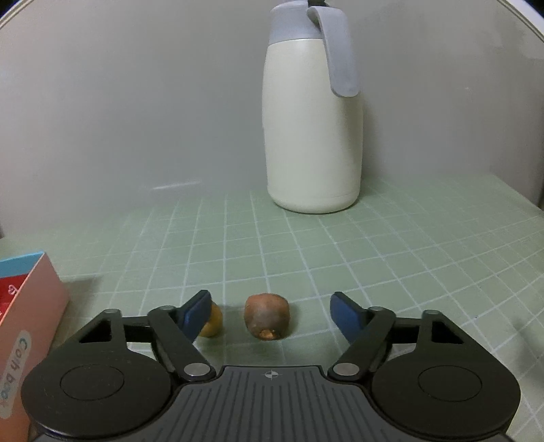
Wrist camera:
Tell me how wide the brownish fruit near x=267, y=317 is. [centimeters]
3.0
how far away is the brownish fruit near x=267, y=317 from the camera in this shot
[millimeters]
153
